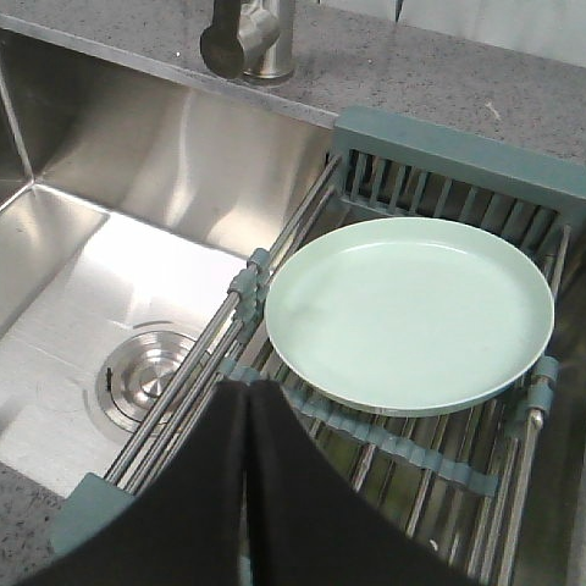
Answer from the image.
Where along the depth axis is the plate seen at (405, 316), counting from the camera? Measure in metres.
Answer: 0.42 metres
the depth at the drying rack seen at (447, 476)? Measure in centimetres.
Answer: 36 centimetres
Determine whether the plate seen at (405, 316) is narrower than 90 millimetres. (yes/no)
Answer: no
